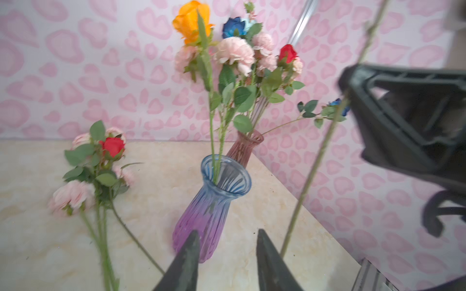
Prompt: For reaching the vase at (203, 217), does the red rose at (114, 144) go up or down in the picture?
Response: Down

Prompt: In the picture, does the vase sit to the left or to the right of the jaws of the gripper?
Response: Left

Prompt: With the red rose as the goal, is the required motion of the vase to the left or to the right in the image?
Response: Left

